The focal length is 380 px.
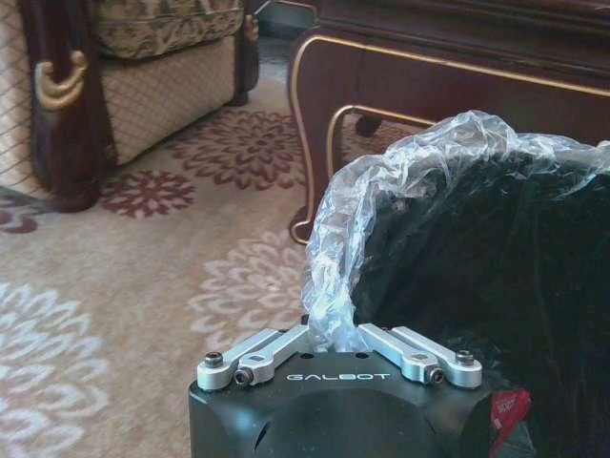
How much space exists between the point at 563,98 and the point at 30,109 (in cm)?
86.4

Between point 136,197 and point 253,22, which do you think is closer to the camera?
point 136,197

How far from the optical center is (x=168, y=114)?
103.1cm

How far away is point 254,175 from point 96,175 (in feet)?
1.280

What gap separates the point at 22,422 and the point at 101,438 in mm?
103

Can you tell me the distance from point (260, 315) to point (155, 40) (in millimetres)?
643

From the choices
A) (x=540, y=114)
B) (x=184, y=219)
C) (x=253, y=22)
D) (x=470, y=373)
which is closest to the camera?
(x=470, y=373)

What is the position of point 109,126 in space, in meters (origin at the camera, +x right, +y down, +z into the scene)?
(-0.438, -0.239, 0.830)

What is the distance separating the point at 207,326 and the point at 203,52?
0.846 metres

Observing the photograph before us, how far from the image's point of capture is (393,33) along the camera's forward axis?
0.548 m

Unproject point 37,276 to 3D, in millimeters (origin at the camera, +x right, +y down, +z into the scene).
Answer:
(-475, 75, 660)

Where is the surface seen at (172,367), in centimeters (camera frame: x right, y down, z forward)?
(-19.7, 19.8, 55.2)

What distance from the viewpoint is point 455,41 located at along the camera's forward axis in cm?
52.8

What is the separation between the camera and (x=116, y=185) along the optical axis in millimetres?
918

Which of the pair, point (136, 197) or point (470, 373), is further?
point (136, 197)

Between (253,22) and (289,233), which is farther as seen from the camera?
(253,22)

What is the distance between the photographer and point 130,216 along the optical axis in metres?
0.831

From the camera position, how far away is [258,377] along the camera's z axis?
132 mm

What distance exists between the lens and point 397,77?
581 mm

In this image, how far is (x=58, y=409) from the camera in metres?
0.485

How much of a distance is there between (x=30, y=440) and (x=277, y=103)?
135.8 centimetres

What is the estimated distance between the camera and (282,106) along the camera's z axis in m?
1.516

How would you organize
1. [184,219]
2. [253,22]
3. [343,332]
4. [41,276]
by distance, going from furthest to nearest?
[253,22]
[184,219]
[41,276]
[343,332]
